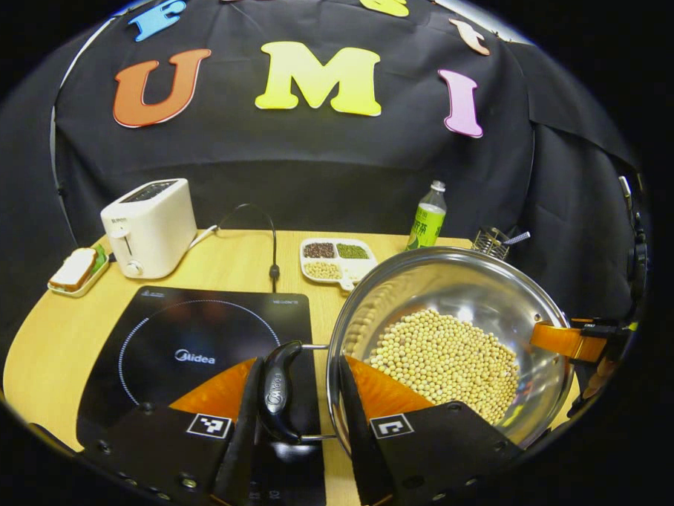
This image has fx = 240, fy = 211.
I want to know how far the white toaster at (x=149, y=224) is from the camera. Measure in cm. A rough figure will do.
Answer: 29 cm.
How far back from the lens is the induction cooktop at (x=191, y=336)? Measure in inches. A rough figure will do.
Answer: 8 in.
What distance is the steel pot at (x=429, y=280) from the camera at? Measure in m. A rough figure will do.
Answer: 0.22 m.
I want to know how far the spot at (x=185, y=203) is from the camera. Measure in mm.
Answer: 425 mm.
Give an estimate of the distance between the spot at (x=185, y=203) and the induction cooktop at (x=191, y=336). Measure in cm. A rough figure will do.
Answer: 35 cm.
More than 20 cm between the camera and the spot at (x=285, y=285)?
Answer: Yes.
